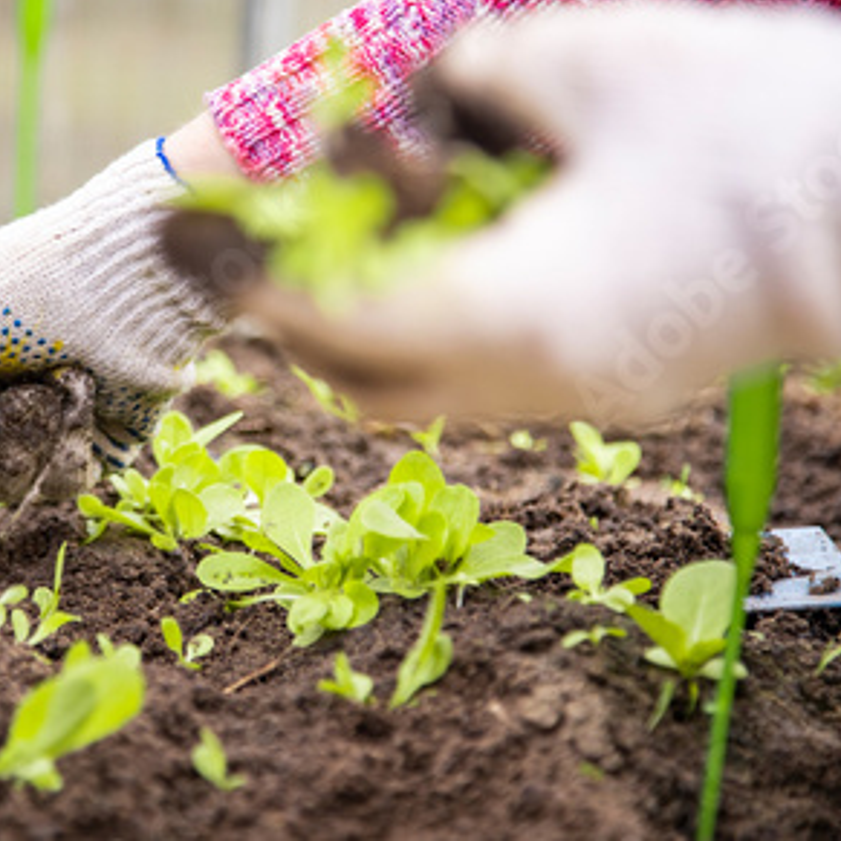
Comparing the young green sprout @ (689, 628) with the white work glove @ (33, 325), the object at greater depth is the white work glove.
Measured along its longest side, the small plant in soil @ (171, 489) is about 7.6 centimetres.
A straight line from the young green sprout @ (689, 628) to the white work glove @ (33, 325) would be 26.8 centimetres long.
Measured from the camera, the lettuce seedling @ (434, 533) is 76.6 centimetres away.
